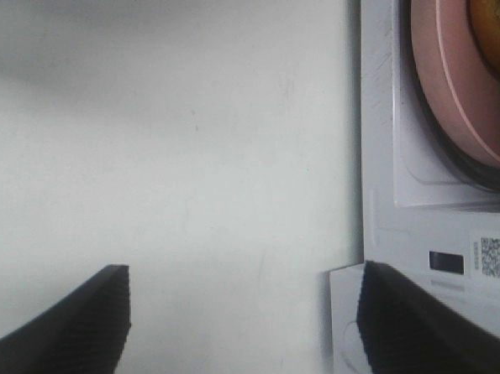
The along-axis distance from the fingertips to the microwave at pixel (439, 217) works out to 4.3 inches.
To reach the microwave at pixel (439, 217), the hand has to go right.
